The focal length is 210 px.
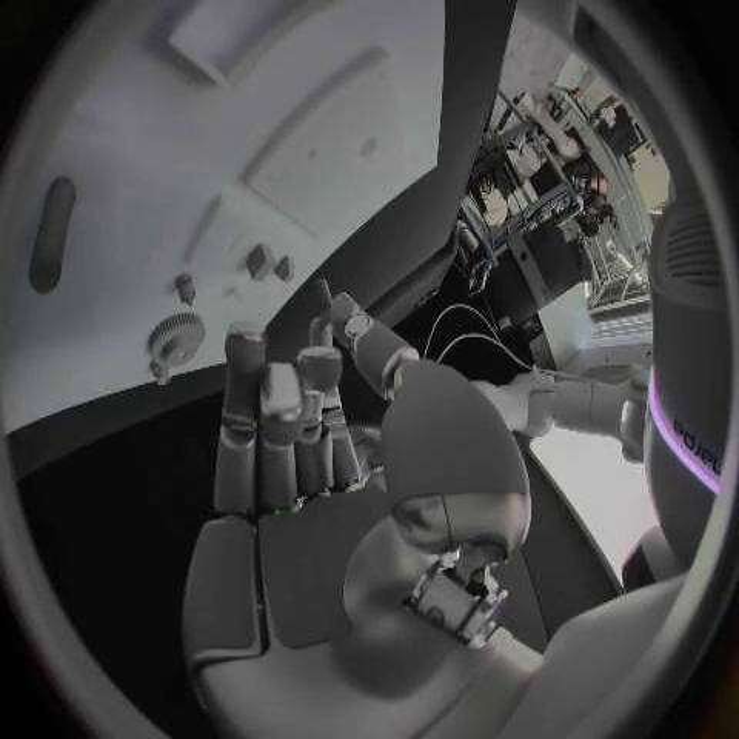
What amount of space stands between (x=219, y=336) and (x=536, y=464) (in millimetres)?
2699

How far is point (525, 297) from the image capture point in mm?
894

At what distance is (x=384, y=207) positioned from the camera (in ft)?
0.78

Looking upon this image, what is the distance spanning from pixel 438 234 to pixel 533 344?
3597 millimetres

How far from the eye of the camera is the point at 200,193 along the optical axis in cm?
8.5

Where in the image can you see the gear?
(174, 334)

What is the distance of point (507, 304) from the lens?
3.227 ft

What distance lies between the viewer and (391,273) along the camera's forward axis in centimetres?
52.2

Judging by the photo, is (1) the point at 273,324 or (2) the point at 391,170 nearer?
(2) the point at 391,170

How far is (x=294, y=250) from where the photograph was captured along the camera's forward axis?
20.3cm

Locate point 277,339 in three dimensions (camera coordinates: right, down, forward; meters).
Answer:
(-0.175, -0.046, 0.405)

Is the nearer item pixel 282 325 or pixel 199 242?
pixel 199 242

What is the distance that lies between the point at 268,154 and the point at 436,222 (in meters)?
0.39

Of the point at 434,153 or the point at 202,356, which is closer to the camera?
the point at 434,153

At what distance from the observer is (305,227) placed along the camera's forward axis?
0.598 feet

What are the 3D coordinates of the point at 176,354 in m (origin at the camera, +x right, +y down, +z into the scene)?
(-0.187, -0.010, 0.157)

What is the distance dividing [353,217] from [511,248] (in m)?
1.11

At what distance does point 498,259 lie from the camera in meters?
0.98
